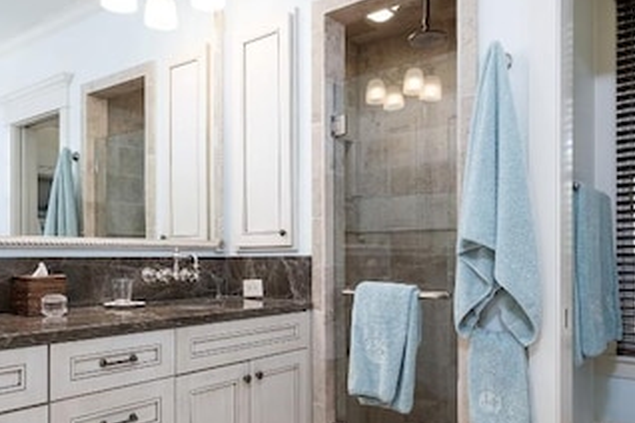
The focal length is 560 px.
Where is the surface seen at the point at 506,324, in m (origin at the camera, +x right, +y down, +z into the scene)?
(0.63, 0.38, 1.84)

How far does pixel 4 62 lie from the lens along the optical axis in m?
2.02

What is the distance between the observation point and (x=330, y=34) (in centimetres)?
250

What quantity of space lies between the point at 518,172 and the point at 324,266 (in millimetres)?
917

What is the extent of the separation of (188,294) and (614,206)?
219 centimetres

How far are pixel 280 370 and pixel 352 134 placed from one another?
1099 mm

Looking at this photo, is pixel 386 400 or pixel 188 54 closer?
pixel 386 400

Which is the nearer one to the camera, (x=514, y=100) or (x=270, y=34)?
(x=514, y=100)

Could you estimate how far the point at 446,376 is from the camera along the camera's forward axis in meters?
2.22

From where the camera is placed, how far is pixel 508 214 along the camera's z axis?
71.1 inches

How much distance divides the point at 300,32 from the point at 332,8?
195 mm

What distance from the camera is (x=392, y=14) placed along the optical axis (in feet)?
8.32

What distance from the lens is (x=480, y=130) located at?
187 centimetres

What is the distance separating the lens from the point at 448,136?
8.02 feet

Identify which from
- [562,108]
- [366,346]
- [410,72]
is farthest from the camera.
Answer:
[410,72]

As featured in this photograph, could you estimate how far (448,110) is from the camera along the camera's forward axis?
249 cm

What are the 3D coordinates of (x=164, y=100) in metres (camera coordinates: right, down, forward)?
(-0.70, -0.50, 2.59)

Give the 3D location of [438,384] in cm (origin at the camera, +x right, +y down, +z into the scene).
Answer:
(49, 72, 225)

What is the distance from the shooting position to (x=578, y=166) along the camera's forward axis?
266 cm

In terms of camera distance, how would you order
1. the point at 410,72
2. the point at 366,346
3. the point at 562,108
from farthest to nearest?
1. the point at 410,72
2. the point at 366,346
3. the point at 562,108

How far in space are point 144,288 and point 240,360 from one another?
2.02ft

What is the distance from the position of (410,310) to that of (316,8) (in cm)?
135
